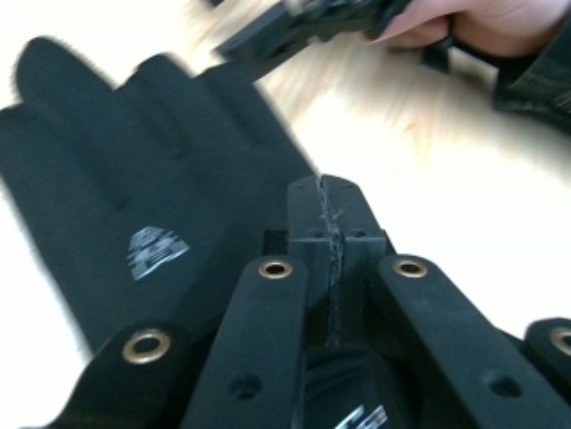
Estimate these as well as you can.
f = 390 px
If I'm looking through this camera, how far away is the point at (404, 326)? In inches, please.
2.6
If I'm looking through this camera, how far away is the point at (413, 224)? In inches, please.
7.5
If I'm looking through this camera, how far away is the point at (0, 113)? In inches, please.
6.5
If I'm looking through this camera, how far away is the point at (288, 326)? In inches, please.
2.5
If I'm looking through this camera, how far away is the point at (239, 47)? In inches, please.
6.8
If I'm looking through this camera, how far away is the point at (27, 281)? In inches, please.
5.1
